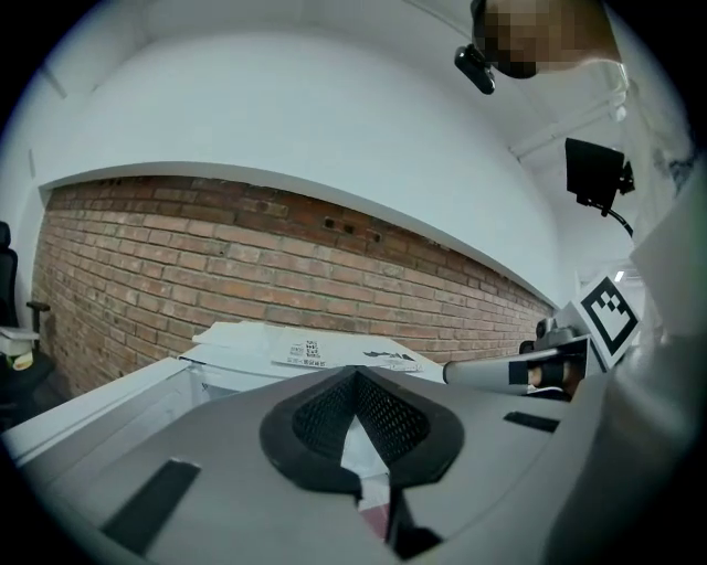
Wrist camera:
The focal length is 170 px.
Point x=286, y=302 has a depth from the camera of 0.524m.
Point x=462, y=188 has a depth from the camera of 0.642m.
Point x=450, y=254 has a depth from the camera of 0.773m.
